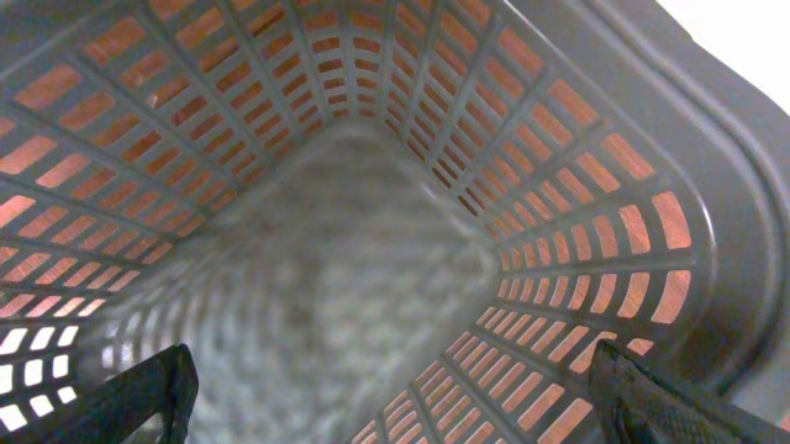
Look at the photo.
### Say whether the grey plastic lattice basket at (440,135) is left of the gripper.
no

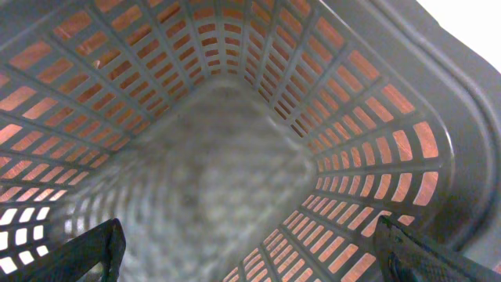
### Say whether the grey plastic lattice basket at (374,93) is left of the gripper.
no

